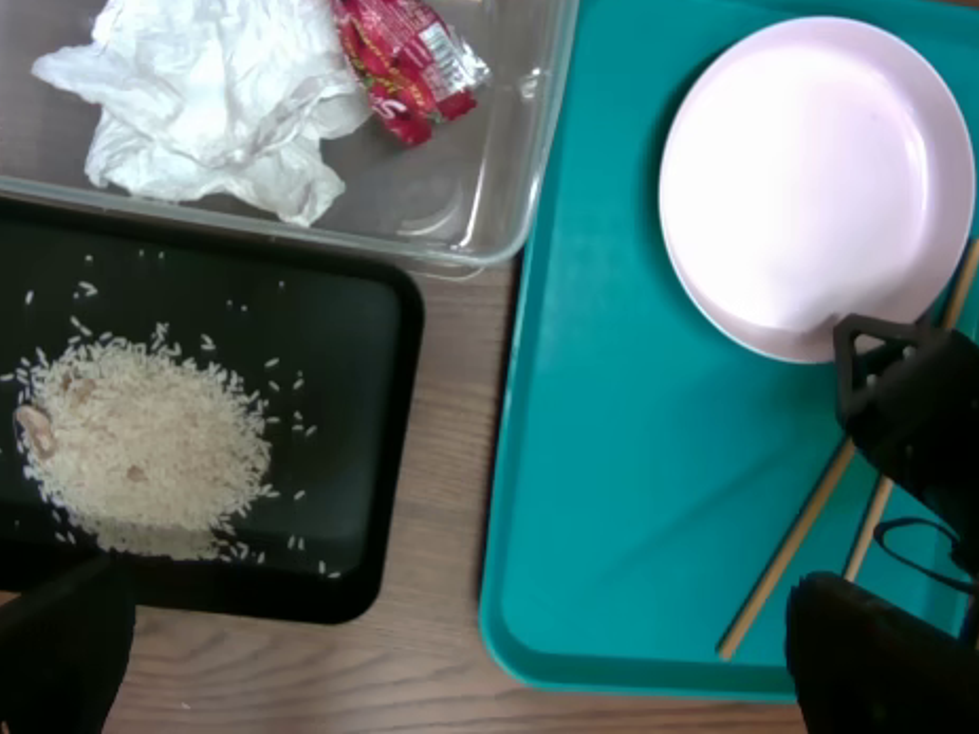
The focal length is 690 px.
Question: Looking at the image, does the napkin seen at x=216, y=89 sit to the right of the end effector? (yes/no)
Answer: No

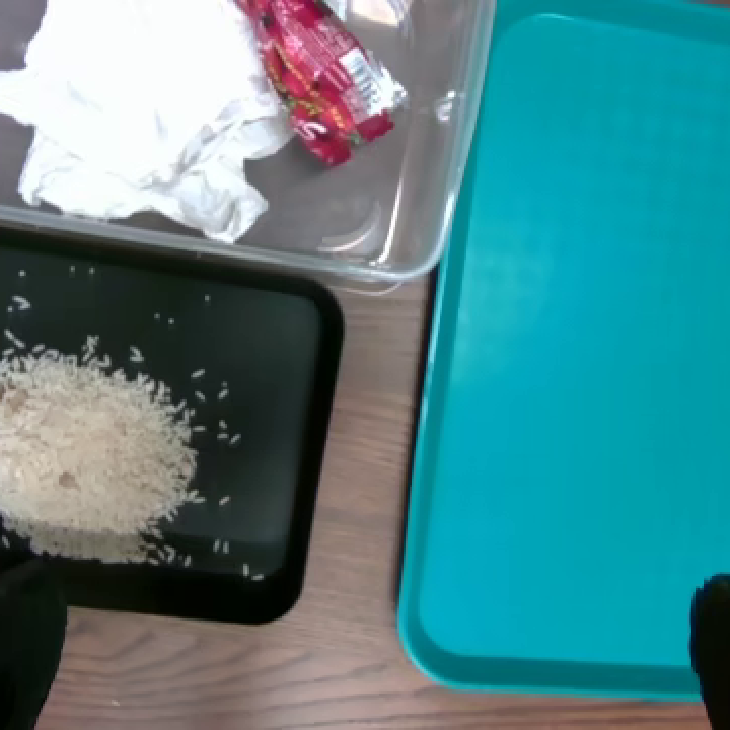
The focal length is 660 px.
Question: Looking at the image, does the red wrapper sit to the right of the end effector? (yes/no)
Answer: No

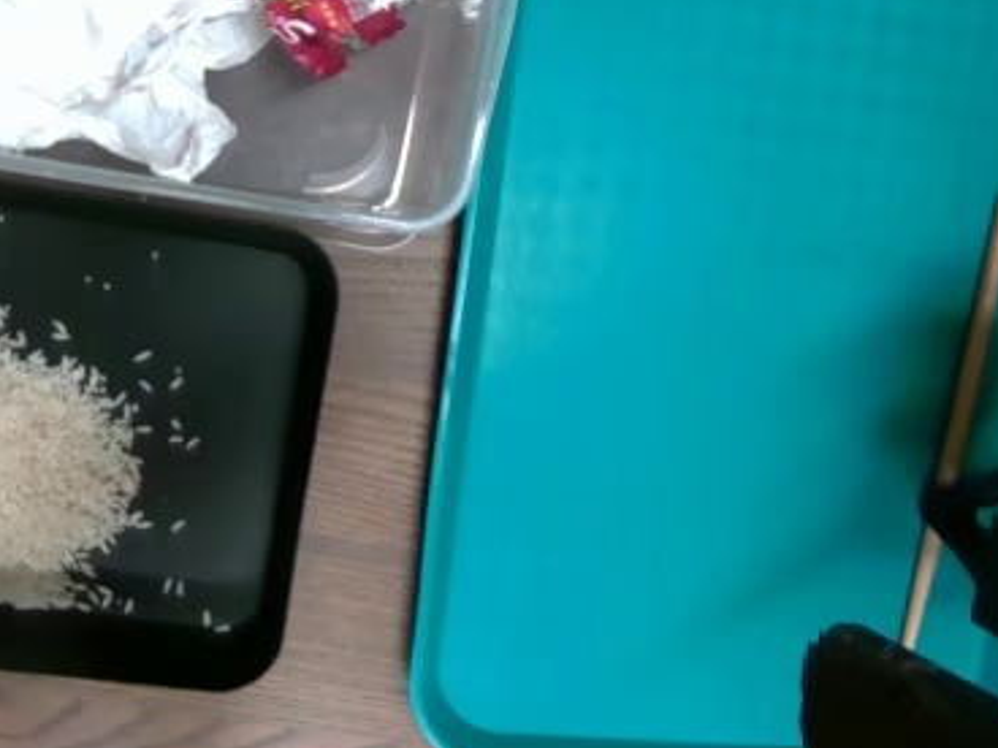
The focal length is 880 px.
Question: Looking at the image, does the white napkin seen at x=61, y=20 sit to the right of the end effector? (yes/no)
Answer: No

